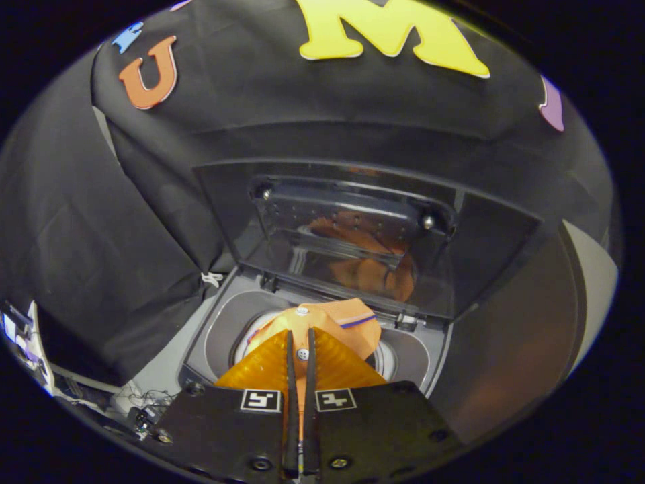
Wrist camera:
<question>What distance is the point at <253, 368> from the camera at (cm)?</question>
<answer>8.4 centimetres.</answer>
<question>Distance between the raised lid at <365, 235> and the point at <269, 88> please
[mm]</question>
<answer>415 millimetres.</answer>
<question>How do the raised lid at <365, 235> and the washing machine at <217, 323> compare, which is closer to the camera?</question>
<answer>The raised lid.</answer>
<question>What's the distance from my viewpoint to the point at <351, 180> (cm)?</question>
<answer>16.8 centimetres.</answer>
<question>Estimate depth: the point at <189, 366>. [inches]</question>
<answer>9.2 inches.</answer>
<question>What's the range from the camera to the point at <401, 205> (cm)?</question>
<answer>16.8 centimetres.</answer>
